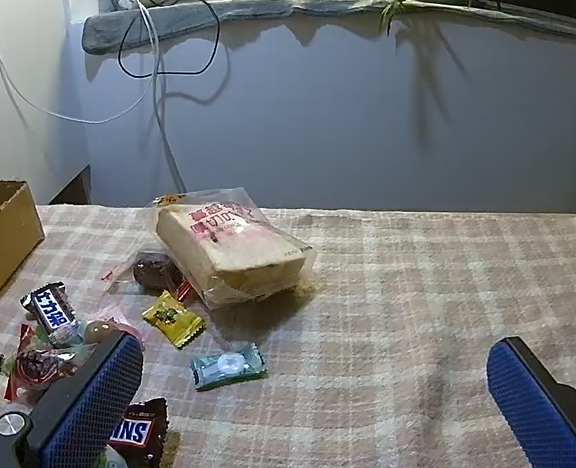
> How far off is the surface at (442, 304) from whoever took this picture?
30.4 cm.
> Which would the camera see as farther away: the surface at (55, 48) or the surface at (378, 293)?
I'd go with the surface at (55, 48).
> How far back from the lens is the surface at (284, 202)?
It's roughly 87.7 cm from the lens.
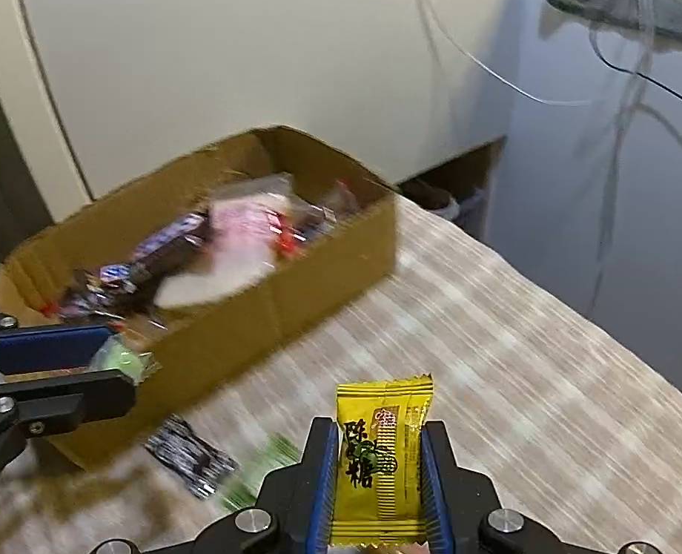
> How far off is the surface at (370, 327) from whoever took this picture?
28.7 cm.
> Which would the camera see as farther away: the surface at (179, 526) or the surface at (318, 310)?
I'd go with the surface at (318, 310).
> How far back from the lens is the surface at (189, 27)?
It's roughly 35.6 cm from the lens.
